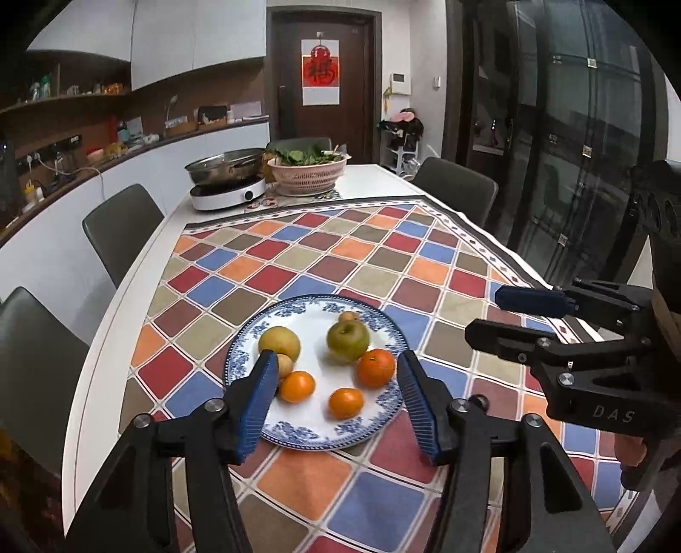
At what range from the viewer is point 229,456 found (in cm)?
6.6

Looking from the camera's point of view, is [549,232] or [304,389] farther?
[549,232]

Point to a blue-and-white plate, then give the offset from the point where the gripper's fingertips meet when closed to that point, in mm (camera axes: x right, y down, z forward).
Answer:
[383, 404], offset (47, 82, 115)

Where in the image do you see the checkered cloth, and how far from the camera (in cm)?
(324, 251), 49.9 cm

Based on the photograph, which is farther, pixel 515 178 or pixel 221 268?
pixel 515 178

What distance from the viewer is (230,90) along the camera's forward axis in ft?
4.78

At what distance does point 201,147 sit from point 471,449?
6.624 feet

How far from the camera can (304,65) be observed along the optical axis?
1612 millimetres

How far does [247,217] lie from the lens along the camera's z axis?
0.65m

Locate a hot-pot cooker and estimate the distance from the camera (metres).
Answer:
(228, 181), 0.661 metres

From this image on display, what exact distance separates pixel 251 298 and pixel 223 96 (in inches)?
78.32

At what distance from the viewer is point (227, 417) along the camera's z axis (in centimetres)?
7.9

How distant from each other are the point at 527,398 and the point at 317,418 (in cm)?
25.4

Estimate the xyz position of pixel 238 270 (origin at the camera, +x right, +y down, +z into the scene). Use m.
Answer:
(-0.182, -0.035, 0.455)

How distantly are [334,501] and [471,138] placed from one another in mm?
2154

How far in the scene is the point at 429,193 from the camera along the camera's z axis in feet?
2.69

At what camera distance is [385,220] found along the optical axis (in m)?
0.61

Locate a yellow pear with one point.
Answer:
[280, 343]

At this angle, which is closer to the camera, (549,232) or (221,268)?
(221,268)

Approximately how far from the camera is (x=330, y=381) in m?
0.28

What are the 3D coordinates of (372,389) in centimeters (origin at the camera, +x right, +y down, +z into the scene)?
(3.7, 10.7, 26.5)

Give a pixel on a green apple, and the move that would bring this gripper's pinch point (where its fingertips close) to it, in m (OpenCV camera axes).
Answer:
[348, 340], offset (0.011, 0.020, 0.144)
